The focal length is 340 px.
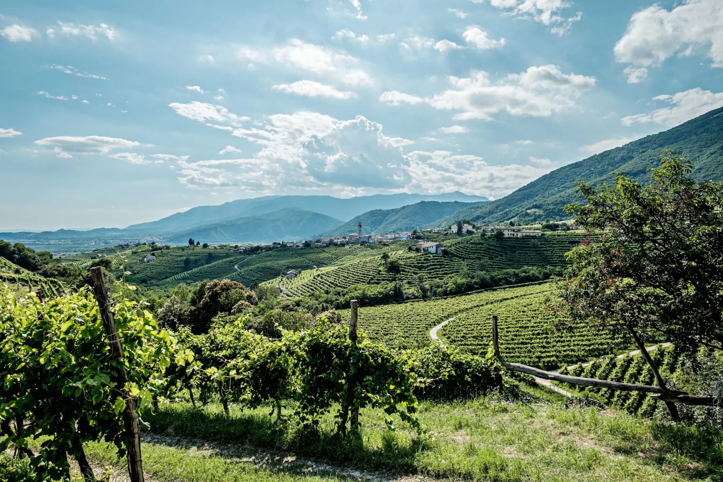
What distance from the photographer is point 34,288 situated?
131 ft

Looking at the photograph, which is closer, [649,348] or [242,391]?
[242,391]

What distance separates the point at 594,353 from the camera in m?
33.2

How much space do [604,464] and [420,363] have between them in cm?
539

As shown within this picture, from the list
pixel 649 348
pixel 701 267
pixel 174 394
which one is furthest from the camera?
pixel 649 348

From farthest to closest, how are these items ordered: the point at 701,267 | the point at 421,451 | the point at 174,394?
the point at 174,394 → the point at 701,267 → the point at 421,451

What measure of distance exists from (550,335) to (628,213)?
37487mm

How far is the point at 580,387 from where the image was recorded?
2159 cm

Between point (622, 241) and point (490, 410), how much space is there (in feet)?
17.2

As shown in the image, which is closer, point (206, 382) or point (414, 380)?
point (414, 380)

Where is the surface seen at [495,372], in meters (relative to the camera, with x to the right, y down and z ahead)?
(3.98, 3.91, 10.29)

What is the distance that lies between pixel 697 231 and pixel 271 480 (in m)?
9.75

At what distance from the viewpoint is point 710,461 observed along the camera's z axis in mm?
5023

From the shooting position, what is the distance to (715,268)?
7246mm

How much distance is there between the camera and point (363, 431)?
716cm

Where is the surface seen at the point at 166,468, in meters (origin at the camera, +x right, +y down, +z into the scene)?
(-3.28, 3.84, 5.82)

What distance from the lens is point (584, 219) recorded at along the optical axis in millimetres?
9562

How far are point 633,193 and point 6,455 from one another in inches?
547

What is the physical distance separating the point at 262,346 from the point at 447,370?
530cm

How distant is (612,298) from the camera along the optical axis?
8.80m

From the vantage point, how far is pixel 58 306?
4602 mm

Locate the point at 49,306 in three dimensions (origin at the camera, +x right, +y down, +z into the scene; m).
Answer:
(-4.29, 0.90, 4.74)

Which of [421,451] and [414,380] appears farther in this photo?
[414,380]
